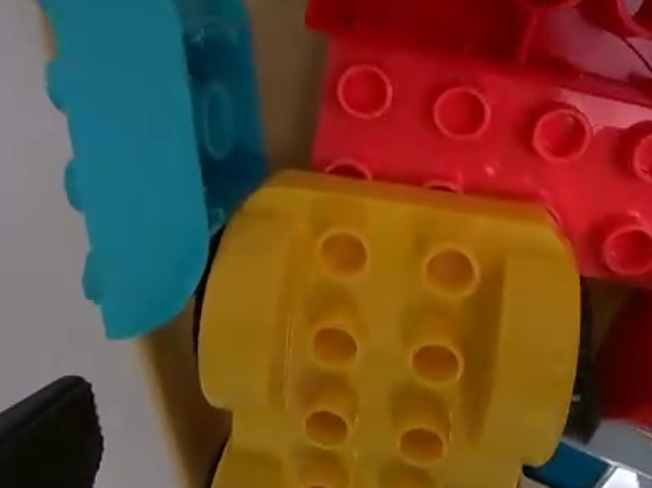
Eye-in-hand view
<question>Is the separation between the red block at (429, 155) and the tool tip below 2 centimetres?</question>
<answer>No</answer>
